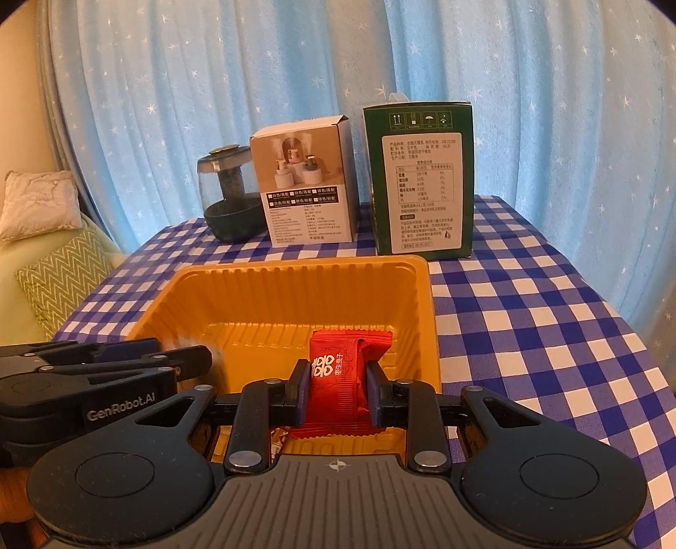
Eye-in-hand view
Operator: Of the spot at <561, 407> and the spot at <273, 248>, which sits deeper in the scene?
Robot: The spot at <273, 248>.
Operator: Of the spot at <104, 97> and the spot at <107, 265>, which sits deeper in the scene?
Robot: The spot at <107, 265>.
Operator: Of the spot at <212, 232> and the spot at <161, 221>, which sits deeper in the scene?
Robot: The spot at <161, 221>.
Operator: Along the viewing direction, how far away is the spot at <216, 210>?
Robot: 537 millimeters.
Operator: Checking: how far is the spot at <161, 221> from the spot at <107, 265>?
Robot: 305 millimeters.
